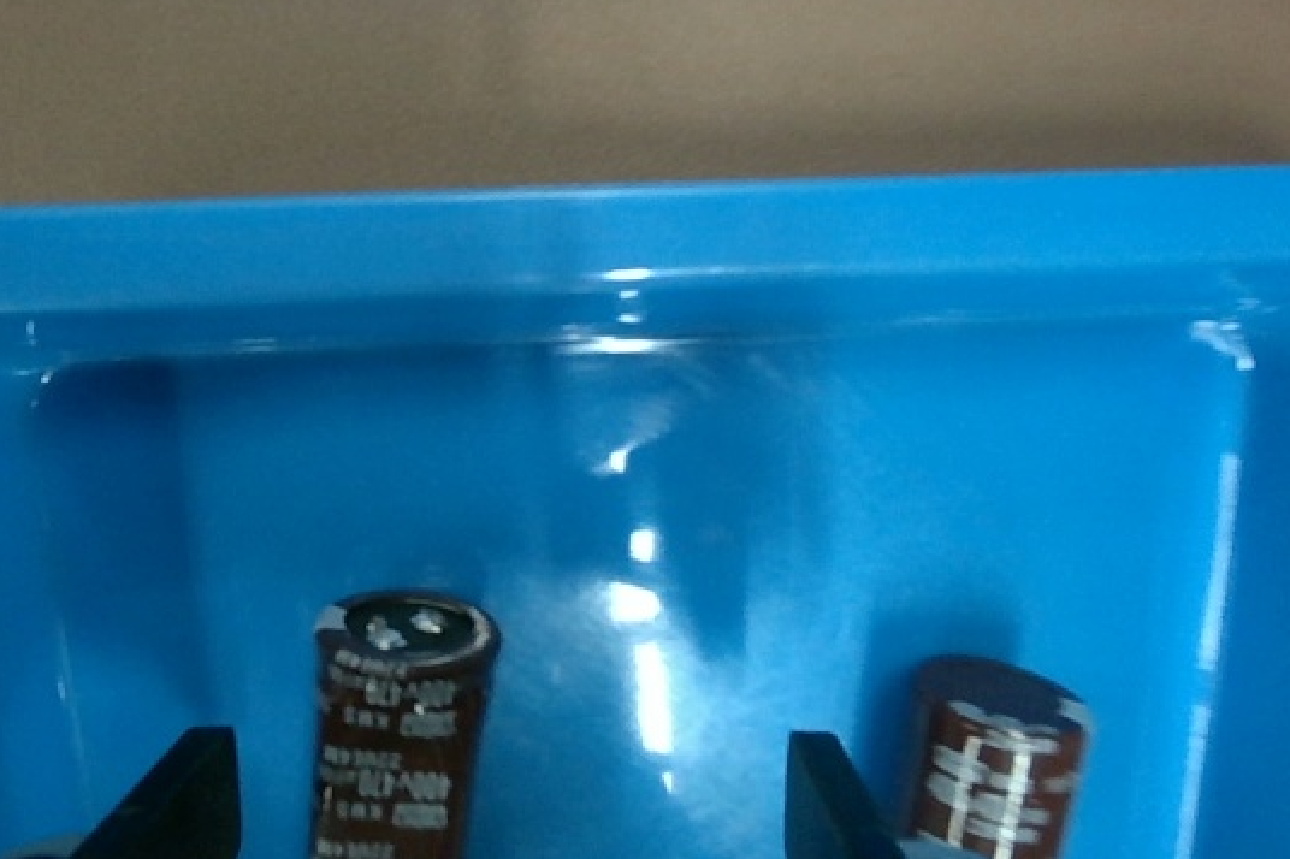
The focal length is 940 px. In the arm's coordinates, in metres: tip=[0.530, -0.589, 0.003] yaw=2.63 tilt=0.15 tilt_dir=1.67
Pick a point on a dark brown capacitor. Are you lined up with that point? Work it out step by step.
Dark brown capacitor: at (405, 658)
Where the gripper would land: (511, 751)
Error right in the picture ≈ -0.016 m
Error up in the picture ≈ 0.031 m
Picture right, in the arm's axes = (cos(yaw), sin(yaw)) = (cos(2.63), sin(2.63)) = (-0.872, 0.490)
Picture up, in the arm's axes = (-sin(yaw), cos(yaw)) = (-0.490, -0.872)
Move = error right × picture right + error up × picture up = -0.016 × (-0.872, 0.490) + 0.031 × (-0.490, -0.872) = (-0.001, -0.035) m
Target = tip + move = (0.530, -0.589) + (-0.001, -0.035) = (0.529, -0.624) m
Length of the move = √((-0.001)² + (-0.035)²) = 0.035 m
Lined up (within 0.02 m)? 0.035 ≥ 0.02, so no
